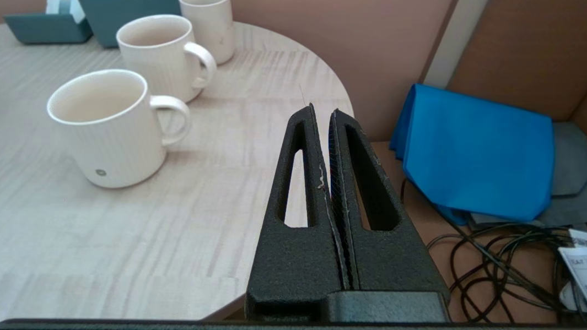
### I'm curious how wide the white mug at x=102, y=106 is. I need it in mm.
About 97 millimeters.

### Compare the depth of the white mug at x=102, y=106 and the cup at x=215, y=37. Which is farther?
The cup.

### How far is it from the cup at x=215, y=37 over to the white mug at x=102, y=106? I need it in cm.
About 20.9 centimeters.

